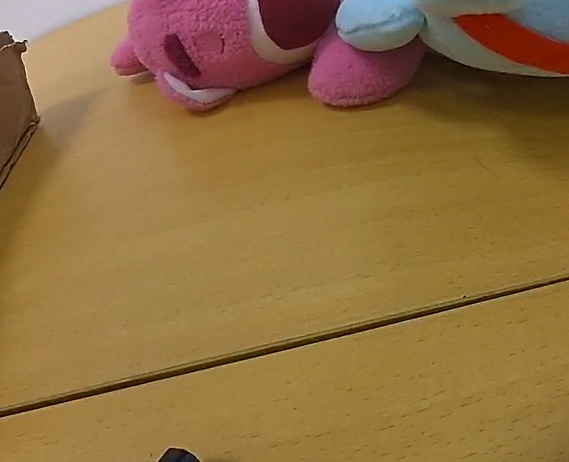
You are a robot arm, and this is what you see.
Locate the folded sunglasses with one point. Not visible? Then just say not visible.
not visible
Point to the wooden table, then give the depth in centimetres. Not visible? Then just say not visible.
(352,264), 15 centimetres
